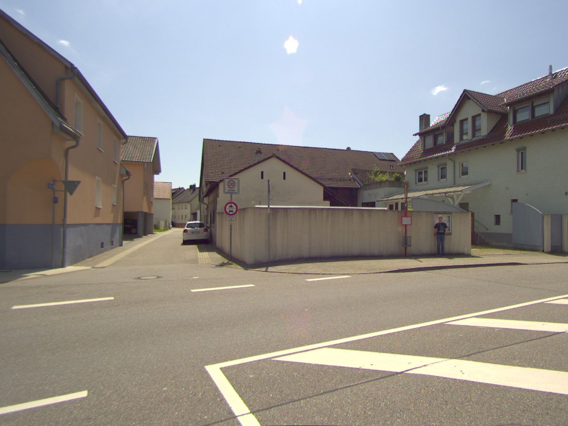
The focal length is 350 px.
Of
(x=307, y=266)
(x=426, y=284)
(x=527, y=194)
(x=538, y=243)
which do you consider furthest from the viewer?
(x=527, y=194)

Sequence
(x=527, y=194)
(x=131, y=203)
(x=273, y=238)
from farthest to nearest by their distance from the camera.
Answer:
(x=131, y=203), (x=527, y=194), (x=273, y=238)

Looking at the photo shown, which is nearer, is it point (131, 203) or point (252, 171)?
point (252, 171)

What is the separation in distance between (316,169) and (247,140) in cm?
879

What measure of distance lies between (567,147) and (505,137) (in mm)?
3522

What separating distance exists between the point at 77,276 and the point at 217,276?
3788mm

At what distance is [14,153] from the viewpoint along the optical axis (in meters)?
11.9

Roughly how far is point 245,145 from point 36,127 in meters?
26.7

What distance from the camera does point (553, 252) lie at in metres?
16.9

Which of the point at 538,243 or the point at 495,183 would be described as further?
the point at 495,183

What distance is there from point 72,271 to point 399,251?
481 inches

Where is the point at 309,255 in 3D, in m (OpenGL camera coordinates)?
(1.03, -1.60, -13.67)

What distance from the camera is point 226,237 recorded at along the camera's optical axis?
17.2 metres

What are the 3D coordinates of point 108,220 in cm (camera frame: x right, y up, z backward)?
(-1009, -45, -2085)

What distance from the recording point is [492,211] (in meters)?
23.2

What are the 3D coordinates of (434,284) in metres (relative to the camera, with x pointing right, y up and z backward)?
(3.52, -1.62, -7.97)

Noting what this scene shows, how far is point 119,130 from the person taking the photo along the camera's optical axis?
22.3 meters

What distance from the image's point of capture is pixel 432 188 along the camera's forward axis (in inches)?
1015

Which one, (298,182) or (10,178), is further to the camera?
(298,182)

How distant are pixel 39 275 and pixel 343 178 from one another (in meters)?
28.1

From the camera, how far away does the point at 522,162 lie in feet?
69.2

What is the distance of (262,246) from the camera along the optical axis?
13110mm

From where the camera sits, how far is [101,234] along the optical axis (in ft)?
63.7
